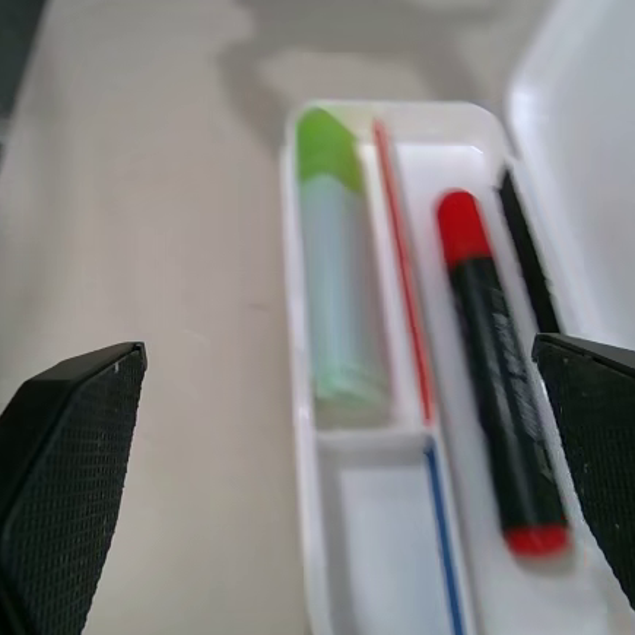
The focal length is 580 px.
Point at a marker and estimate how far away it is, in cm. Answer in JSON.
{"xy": [535, 532], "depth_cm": 16.4}
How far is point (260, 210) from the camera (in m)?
0.233
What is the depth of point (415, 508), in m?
0.174
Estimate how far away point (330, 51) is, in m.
0.284
